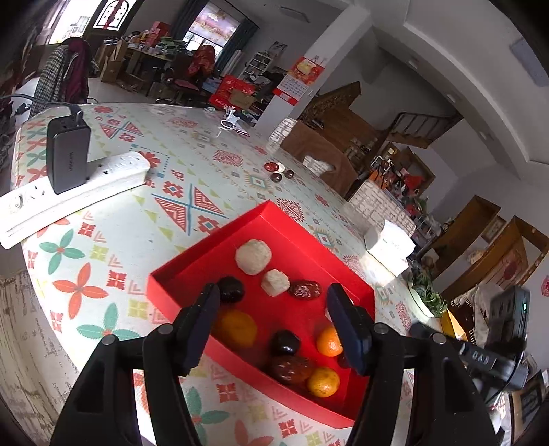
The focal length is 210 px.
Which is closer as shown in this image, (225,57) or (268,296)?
(268,296)

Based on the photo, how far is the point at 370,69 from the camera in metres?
3.648

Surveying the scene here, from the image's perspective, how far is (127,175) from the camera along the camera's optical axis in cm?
20.1

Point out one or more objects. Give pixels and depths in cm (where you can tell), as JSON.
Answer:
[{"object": "white power strip", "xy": [85, 197]}, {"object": "tissue box", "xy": [389, 245], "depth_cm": 50.6}, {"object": "red tray", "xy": [261, 220], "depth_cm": 33.7}, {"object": "black adapter", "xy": [68, 158]}]

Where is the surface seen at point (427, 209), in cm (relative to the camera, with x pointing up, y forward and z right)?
(53.1, 404.6, 367.0)

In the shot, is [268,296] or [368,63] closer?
[268,296]

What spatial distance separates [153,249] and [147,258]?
0.014 m

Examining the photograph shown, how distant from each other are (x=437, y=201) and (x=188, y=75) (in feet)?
18.739

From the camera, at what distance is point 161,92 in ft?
7.835

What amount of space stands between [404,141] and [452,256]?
9.126ft

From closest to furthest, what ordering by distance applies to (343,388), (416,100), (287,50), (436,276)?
(343,388), (436,276), (416,100), (287,50)

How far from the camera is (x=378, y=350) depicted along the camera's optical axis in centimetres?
6.4

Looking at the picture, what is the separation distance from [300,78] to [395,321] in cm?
271.2

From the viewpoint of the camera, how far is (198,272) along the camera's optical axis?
0.660 feet

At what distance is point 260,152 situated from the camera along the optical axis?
0.615 metres

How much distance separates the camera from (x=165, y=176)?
280mm

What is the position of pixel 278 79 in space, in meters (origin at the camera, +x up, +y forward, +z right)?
(2.059, 2.317, 0.063)

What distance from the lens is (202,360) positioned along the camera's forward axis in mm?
143
